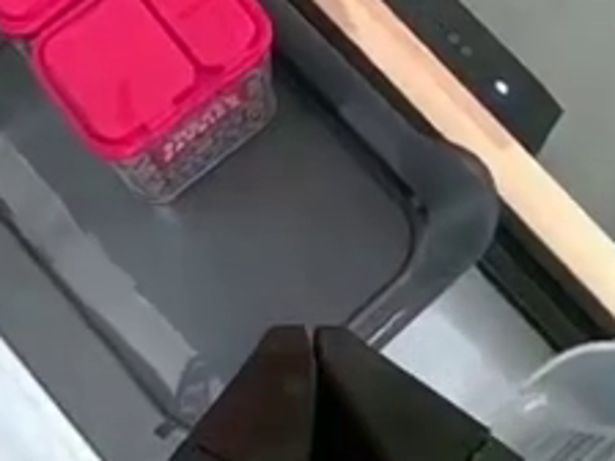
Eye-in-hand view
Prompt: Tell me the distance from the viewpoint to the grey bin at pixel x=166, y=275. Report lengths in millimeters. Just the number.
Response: 336

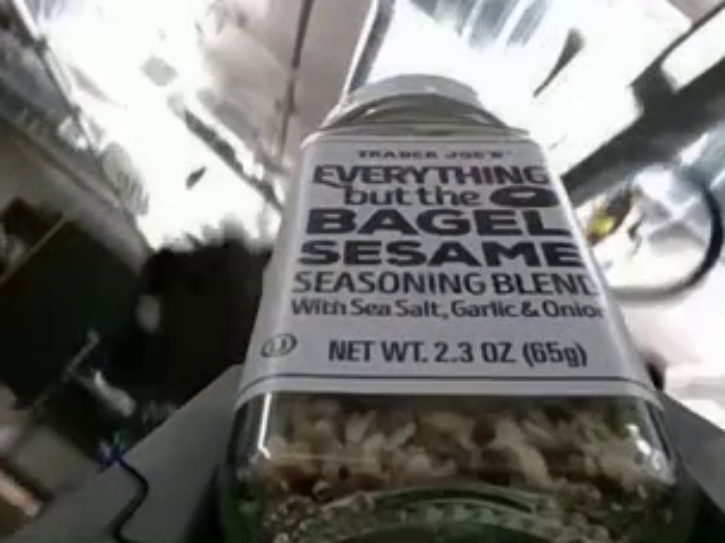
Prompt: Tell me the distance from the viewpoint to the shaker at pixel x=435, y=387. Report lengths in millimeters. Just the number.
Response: 77

